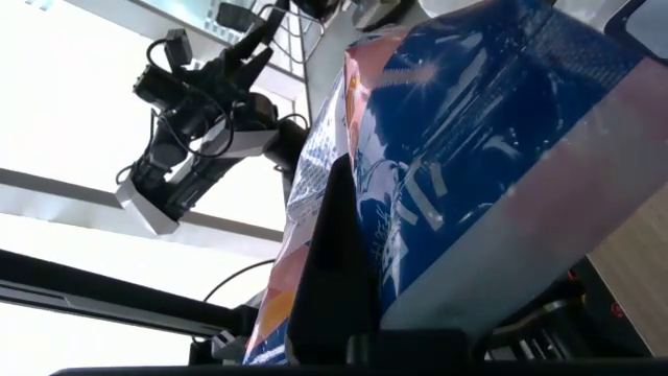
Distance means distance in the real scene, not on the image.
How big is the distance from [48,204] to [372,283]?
2.061 meters

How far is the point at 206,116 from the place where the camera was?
552 mm

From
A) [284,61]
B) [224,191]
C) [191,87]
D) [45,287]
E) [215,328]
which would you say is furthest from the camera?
[284,61]

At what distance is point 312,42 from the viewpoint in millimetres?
3185

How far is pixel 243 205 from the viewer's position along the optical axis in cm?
215.8

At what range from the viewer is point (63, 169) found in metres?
1.671

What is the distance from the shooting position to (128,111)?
80.63 inches

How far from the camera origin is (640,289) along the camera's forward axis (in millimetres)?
291

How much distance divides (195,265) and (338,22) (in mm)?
2178

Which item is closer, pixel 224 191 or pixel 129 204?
pixel 129 204

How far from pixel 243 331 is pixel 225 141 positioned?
0.979 ft

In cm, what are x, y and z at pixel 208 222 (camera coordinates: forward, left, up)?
(191.4, 70.7, -20.7)

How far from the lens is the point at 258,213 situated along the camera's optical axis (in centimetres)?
218.3

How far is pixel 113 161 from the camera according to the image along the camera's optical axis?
185.1 centimetres

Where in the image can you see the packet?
(480, 157)

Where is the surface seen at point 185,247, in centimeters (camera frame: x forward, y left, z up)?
(189.6, 83.0, -34.0)

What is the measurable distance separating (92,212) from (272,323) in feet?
6.490

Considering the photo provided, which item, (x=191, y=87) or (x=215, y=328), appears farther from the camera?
(x=191, y=87)
